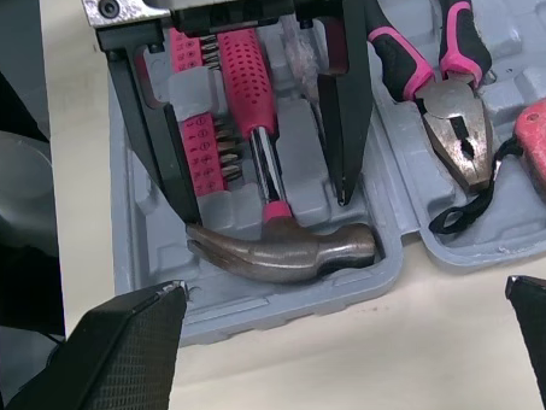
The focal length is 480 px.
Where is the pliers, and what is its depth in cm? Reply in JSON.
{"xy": [457, 123], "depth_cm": 20.6}
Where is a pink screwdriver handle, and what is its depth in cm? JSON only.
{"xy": [245, 75], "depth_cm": 23.1}
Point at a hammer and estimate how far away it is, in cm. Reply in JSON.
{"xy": [288, 253], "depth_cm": 19.3}
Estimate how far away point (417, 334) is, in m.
0.183
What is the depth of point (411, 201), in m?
0.194
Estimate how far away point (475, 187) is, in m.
0.196
